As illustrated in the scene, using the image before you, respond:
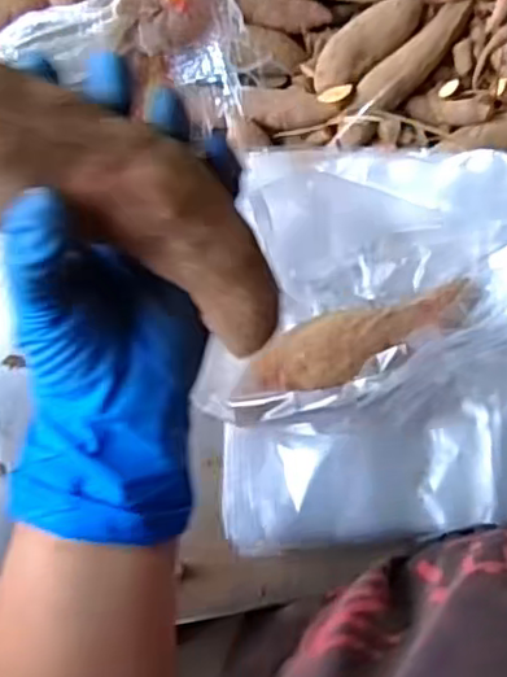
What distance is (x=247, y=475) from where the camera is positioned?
1.674 feet

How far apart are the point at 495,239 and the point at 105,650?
0.300 m

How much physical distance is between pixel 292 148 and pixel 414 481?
21.9cm

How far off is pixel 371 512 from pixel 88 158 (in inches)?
11.92

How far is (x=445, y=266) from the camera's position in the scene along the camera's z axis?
49.7 centimetres

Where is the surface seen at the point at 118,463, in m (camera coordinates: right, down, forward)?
(-0.050, 0.045, 0.334)

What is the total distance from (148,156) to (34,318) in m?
0.071

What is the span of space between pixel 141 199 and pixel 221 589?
309 mm

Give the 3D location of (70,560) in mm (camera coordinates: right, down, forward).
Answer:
(-66, 81, 340)

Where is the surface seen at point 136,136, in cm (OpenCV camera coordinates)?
(-4.2, -7.4, 29.5)

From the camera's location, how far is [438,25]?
1.636ft

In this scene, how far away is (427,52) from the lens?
0.494m

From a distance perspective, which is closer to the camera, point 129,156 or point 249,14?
point 129,156

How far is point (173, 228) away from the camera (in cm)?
29.8

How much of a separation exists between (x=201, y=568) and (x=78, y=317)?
0.265 meters

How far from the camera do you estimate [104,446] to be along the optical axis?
0.333 meters

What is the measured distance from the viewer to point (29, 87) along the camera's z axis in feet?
0.927

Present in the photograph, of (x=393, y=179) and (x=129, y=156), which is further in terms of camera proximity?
(x=393, y=179)

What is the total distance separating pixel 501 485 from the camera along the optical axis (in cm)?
49.3

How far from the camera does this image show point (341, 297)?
19.93 inches
